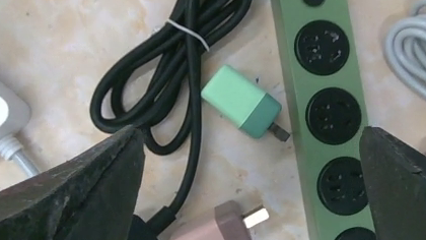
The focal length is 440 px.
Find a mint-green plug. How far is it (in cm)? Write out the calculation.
Location: (239, 101)
Edges: (211, 79), (287, 137)
Size in pixels = √((287 − 211)² + (137 − 79)²) = 96 px
Real size ≈ 6.0 cm
Distance from the camera = focal length × real size ÷ size in pixels = 440 × 6.0 ÷ 96 = 27.5 cm
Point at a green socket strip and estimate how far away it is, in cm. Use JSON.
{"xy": [329, 144], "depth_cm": 28.2}
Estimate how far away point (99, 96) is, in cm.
26.8
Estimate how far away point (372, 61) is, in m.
0.322
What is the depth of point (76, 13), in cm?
29.6
